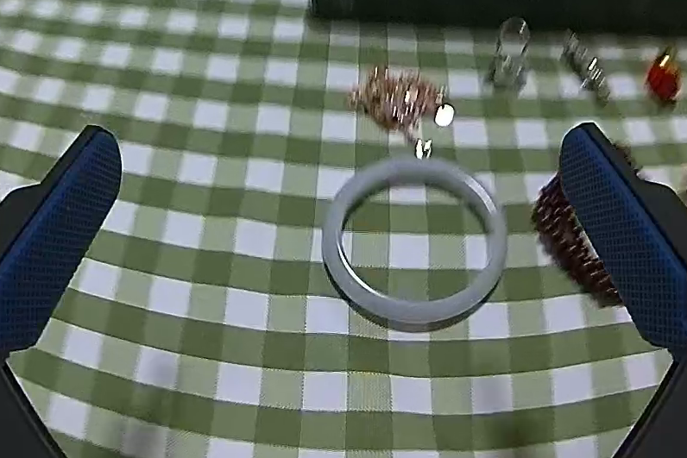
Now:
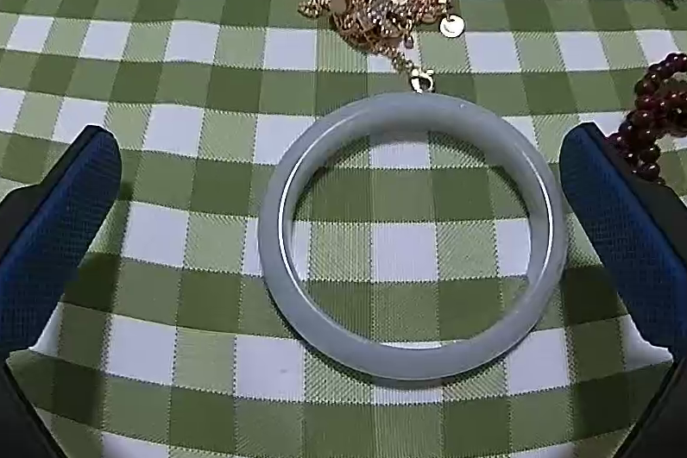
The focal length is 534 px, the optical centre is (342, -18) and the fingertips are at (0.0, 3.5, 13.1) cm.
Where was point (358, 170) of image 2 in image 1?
[381, 203]
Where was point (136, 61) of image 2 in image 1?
[235, 131]
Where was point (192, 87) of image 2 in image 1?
[275, 149]
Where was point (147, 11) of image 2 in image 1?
[239, 97]
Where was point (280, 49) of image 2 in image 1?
[332, 126]
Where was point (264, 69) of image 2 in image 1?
[322, 138]
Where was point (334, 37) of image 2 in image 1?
[367, 120]
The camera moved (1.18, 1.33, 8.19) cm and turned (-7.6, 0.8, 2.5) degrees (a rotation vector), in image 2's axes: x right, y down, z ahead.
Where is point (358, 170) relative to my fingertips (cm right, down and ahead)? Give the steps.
In image 1: (381, 203)
Lens distortion: too large to triangulate
Estimated depth ~ 12.2 cm
Right of the camera ~ 0.4 cm
Down from the camera ~ 4.5 cm
Offset = (right, down, depth) - fingertips = (0.4, 4.5, 12.2) - (0.0, 3.5, 13.1) = (0.4, 1.0, -0.9) cm
Between the fingers? yes
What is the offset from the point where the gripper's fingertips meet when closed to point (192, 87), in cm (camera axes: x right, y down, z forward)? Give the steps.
In image 1: (275, 149)
Lens distortion: small
Without the rotation = (275, 149) rotated by (7.6, -0.8, -2.5) degrees = (275, 77)
Disparity in x = 275 - 192 = 83 px
Pixels from centre = 275 - 342 = -67 px
Depth = (focal length * move right - pixels from centre * move ahead) / disparity = (534 * 1.18 - (-67) * 8.19) / 83 = (630.12 - (-548.73)) / 83 = 1178.85 / 83 = 14.2 cm
Right of the camera ~ -4.2 cm
Down from the camera ~ 2.9 cm
Offset = (right, down, depth) - fingertips = (-4.2, 2.9, 14.2) - (0.0, 3.5, 13.1) = (-4.2, -0.6, 1.1) cm
Between the fingers? maybe
